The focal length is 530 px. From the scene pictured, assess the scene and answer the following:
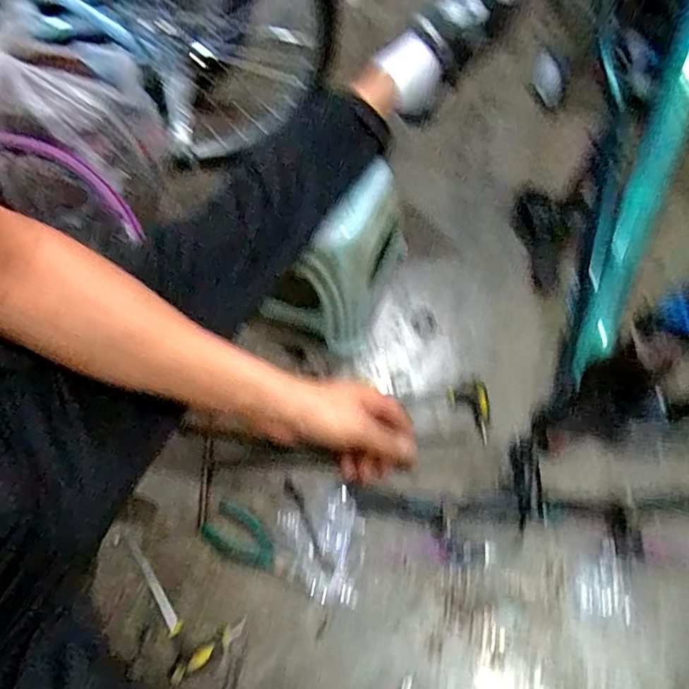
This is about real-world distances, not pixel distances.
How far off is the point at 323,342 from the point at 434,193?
0.459 meters

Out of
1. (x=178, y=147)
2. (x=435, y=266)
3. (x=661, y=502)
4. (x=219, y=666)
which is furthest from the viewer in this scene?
(x=435, y=266)

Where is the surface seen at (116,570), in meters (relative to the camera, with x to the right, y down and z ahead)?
(-0.306, 0.303, 0.711)

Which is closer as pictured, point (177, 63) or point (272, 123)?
point (177, 63)

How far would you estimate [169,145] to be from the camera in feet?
2.844

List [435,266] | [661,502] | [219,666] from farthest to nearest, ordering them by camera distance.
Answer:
1. [435,266]
2. [661,502]
3. [219,666]

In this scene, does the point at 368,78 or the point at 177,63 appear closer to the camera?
the point at 177,63

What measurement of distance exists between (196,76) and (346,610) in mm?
858

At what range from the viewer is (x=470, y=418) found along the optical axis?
834mm

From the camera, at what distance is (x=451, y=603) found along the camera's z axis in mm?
700

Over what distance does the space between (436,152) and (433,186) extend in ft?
0.225

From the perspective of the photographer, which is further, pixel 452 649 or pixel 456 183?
pixel 456 183

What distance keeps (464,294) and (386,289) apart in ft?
0.485

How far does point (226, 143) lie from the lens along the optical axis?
3.544 ft

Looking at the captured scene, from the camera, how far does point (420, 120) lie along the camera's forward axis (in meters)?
1.036

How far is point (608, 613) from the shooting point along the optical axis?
70.1cm

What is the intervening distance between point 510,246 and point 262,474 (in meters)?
0.623

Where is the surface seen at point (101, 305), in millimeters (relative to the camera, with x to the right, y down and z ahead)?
(-187, -30, 406)

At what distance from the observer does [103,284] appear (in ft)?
1.342

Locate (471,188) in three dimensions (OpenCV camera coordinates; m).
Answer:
(0.264, -0.325, 1.100)

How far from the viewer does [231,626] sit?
2.235ft

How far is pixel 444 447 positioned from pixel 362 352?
205 millimetres

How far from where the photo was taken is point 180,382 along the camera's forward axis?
43.7cm
